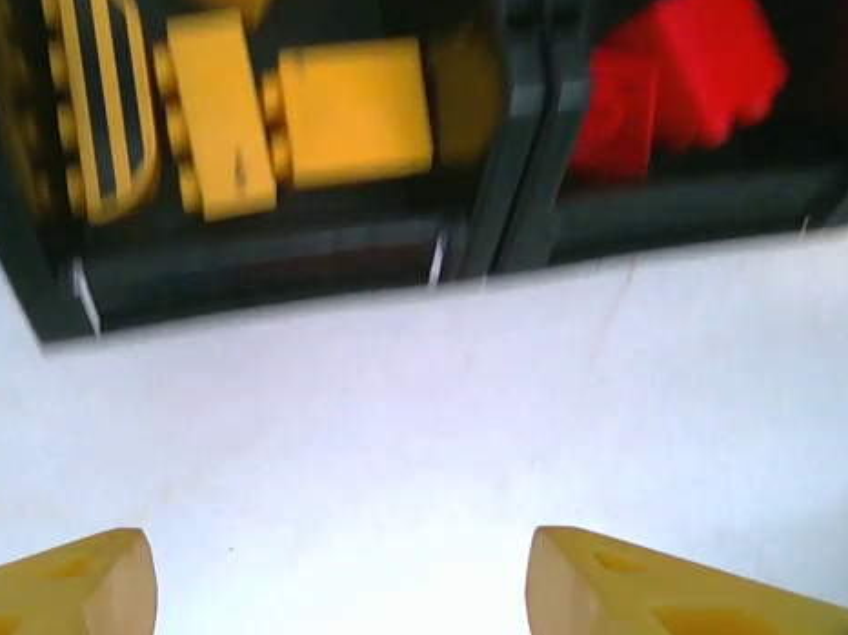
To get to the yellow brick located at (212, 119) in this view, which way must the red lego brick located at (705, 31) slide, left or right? left
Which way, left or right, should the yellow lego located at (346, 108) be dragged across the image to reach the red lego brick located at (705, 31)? right
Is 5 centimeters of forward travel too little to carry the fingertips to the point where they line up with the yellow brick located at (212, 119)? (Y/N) Y
